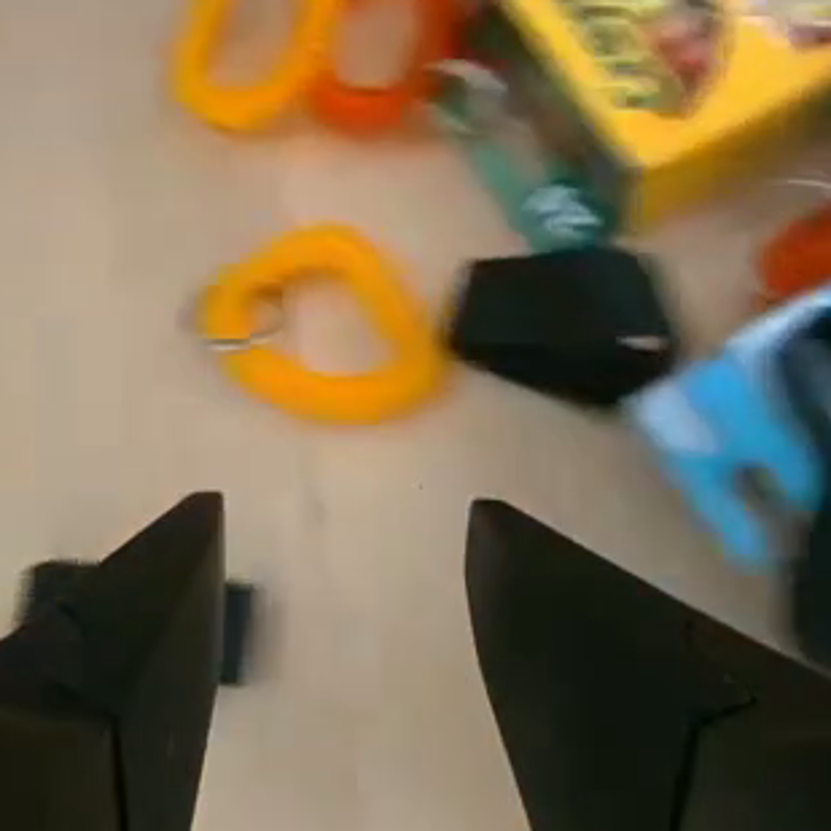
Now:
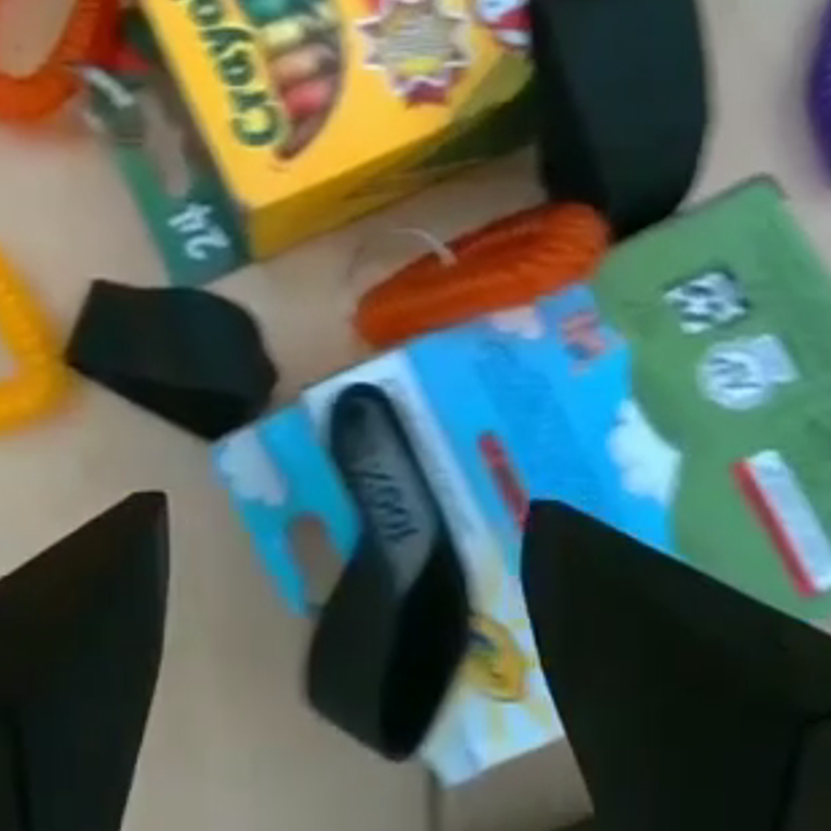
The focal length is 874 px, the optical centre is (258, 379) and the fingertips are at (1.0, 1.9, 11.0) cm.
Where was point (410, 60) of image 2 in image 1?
[797, 6]
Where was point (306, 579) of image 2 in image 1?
[762, 532]
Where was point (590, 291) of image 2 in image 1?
out of view
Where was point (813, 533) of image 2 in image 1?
out of view
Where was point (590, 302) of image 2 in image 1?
out of view
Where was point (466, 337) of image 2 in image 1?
out of view
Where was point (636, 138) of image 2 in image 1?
out of view
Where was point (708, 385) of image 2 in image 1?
out of view
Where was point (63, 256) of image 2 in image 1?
[422, 251]
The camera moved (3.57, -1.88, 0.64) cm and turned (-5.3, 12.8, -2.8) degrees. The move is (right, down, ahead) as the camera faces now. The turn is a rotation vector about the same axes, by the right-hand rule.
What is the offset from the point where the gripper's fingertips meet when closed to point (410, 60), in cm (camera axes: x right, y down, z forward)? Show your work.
Same point in image 1: (797, 6)
Lens distortion: small
Without the rotation = (797, 6) rotated by (5.3, -12.8, 2.8) degrees = (590, -27)
Parallax in x = 590 - 410 = 180 px
Pixels from centre = 590 - 258 = 332 px
Depth = (focal length × move right - pixels from centre × move ahead) / parallax = (874 × 3.57 - 332 × 0.64) / 180 = (3120.18 - 212.48) / 180 = 2907.7 / 180 = 16.2 cm
Right of the camera = (x - centre x) × depth / focal length = (410 - 258) × 16.2 / 874 = 2.8 cm
Down from the camera = (y - centre y) × depth / focal length = (60 - 379) × 16.2 / 874 = -5.9 cm
Offset = (right, down, depth) - fingertips = (2.8, -5.9, 16.2) - (1.0, 1.9, 11.0) = (1.8, -7.8, 5.2) cm
If I closed now, would that point be between the fingertips? no
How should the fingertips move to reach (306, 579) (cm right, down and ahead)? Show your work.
Same point in image 1: (762, 532)
Lens distortion: small
Without the rotation = (762, 532) rotated by (5.3, -12.8, 2.8) degrees = (519, 457)
Parallax in x = 519 - 306 = 213 px
Pixels from centre = 519 - 258 = 261 px
Depth = (focal length × move right - pixels from centre × move ahead) / parallax = (874 × 3.57 - 261 × 0.64) / 213 = (3120.18 - 167.04) / 213 = 2953.14 / 213 = 13.9 cm
Right of the camera = (x - centre x) × depth / focal length = (306 - 258) × 13.9 / 874 = 0.8 cm
Down from the camera = (y - centre y) × depth / focal length = (579 - 379) × 13.9 / 874 = 3.2 cm
Offset = (right, down, depth) - fingertips = (0.8, 3.2, 13.9) - (1.0, 1.9, 11.0) = (-0.2, 1.3, 2.9) cm
If I closed now, would that point be between the fingertips? no
